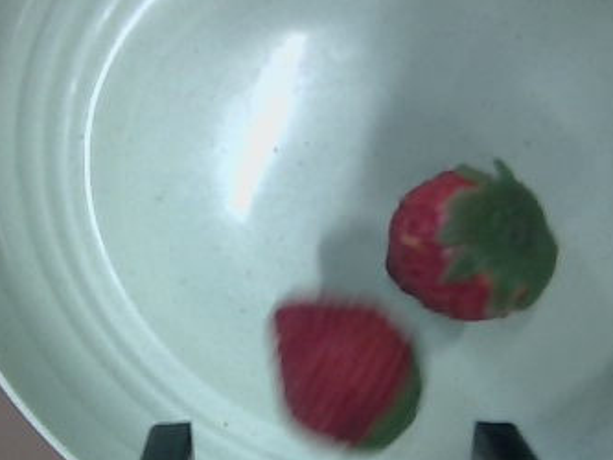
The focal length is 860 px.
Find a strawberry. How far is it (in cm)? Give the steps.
Location: (472, 245)
Edges: (391, 274), (543, 218)
Size in the image = sqrt((543 - 391)^2 + (274 - 218)^2) = 162 px
Physical size ≈ 3.3 cm
Distance = focal length * physical size / size in the image = 860 * 3.3 / 162 = 17.5 cm
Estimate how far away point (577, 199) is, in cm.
17.6
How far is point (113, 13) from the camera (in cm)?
17.9
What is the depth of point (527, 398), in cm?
20.2
